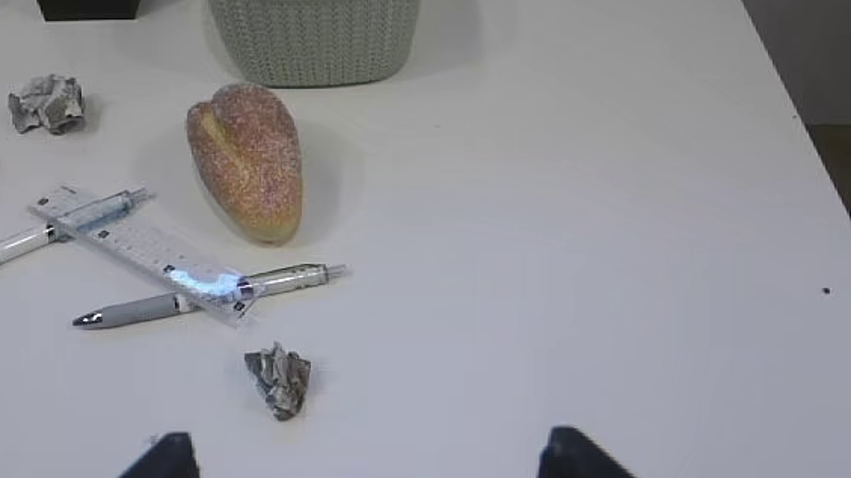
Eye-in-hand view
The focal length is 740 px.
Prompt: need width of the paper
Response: 0.028 meters

